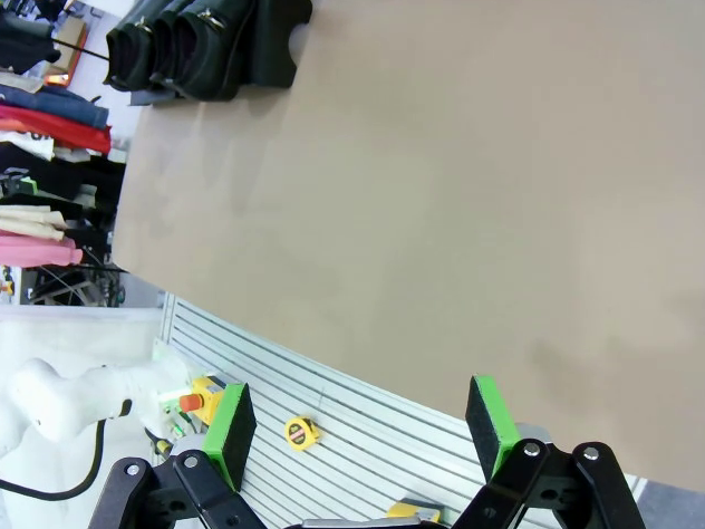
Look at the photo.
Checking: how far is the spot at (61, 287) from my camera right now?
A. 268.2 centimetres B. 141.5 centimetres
A. 268.2 centimetres
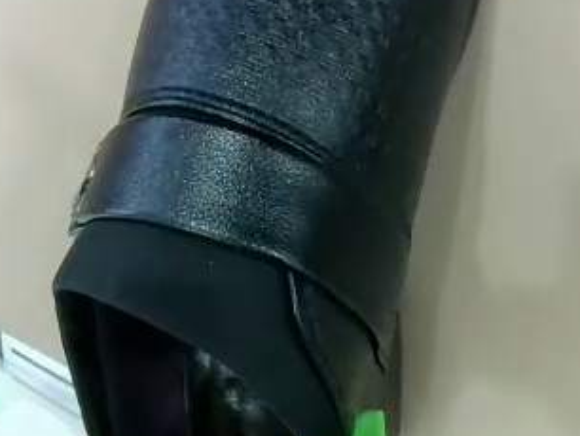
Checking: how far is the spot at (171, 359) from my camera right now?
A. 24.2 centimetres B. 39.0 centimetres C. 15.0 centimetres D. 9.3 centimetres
C. 15.0 centimetres
